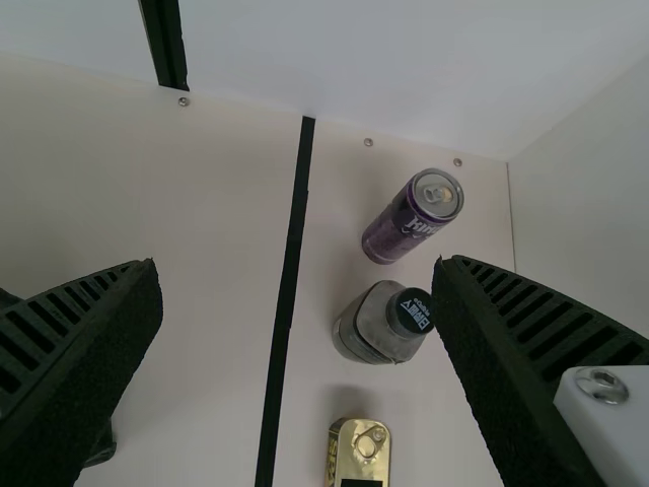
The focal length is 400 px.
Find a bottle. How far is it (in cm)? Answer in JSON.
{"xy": [375, 329], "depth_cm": 34.5}
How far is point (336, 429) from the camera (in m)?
0.407
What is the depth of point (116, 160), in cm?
47.5
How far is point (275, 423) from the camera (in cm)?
42.0
